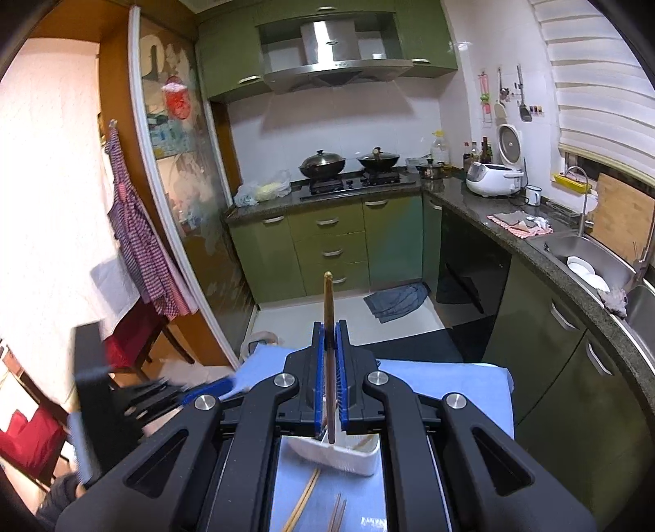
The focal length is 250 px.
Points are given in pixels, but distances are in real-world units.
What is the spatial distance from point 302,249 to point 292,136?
92.1cm

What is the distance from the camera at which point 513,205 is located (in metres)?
0.960

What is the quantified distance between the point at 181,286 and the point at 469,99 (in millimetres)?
2101

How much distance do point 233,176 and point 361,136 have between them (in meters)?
1.052

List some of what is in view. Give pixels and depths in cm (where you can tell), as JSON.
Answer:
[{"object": "single brown chopstick", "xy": [328, 303]}, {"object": "holder", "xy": [339, 456], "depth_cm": 25.4}]

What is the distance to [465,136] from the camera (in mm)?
1437

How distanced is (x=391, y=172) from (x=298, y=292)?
111.5 centimetres

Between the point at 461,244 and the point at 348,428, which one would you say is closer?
the point at 348,428

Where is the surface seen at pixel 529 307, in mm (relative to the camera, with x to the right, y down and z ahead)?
(677, 124, 626)

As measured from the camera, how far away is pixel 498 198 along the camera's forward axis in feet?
3.551

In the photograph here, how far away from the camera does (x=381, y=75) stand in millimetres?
1387

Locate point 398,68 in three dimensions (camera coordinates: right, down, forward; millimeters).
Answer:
(471, -1292, 1182)

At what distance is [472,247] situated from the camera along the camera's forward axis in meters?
0.996

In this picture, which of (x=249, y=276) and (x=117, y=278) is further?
(x=249, y=276)

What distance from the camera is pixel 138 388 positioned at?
0.574 ft

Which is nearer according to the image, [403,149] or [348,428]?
[348,428]

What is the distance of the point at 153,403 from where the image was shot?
162mm

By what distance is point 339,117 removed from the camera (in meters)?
1.710
